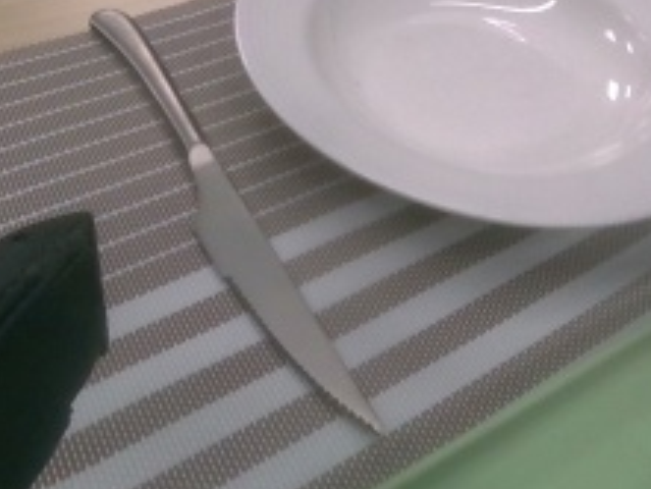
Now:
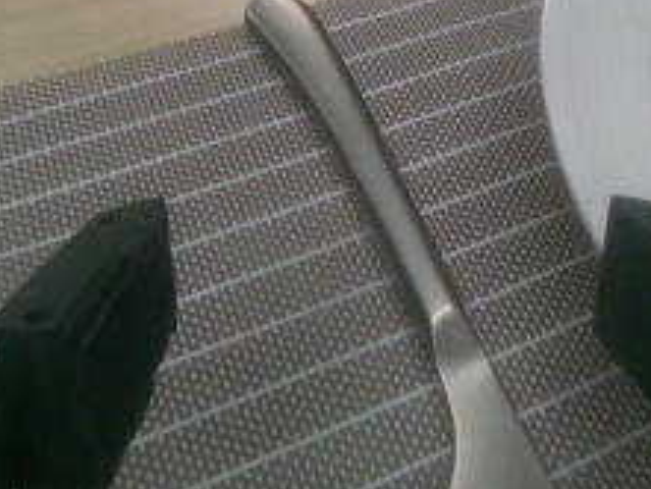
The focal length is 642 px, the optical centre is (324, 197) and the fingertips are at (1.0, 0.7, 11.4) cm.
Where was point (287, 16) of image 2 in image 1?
[114, 20]
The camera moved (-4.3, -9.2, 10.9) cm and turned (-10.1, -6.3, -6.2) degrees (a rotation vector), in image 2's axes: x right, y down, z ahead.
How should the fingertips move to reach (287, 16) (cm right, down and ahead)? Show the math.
Same point in image 1: (114, 20)
Lens distortion: small
With the camera's turn undone = (114, 20) rotated by (10.1, 6.3, 6.2) degrees = (205, -121)
Shift in y = -121 - 16 = -137 px
Pixels from centre = -121 - 197 = -318 px
Depth = (focal length * move down - pixels from centre * move ahead) / shift = (642 * (-9.2) - (-318) * 10.9) / (-137) = (-5906.4 - (-3466.2)) / (-137) = -2440.2 / (-137) = 17.8 cm
Right of the camera = (x - centre x) * depth / focal length = (287 - 324) * 17.8 / 642 = -1.0 cm
Down from the camera = (y - centre y) * depth / focal length = (16 - 197) * 17.8 / 642 = -5.0 cm
Offset = (right, down, depth) - fingertips = (-1.0, -5.0, 17.8) - (1.0, 0.7, 11.4) = (-2.0, -5.7, 6.4) cm
If I closed now, would that point be between the fingertips? no
